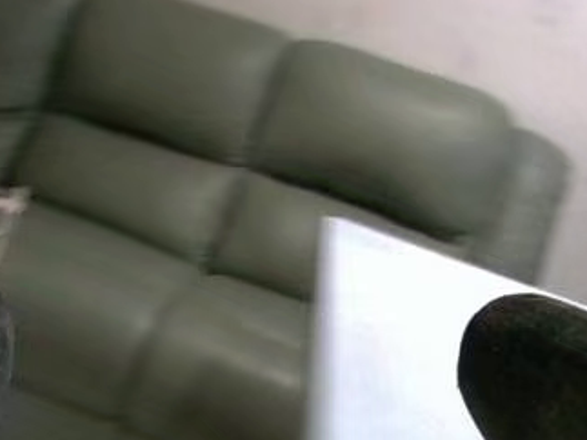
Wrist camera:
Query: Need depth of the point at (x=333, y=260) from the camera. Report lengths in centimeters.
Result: 66.6cm.
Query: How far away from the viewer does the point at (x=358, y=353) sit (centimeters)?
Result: 51.0cm.
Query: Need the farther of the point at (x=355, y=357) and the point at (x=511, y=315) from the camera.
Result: The point at (x=355, y=357).
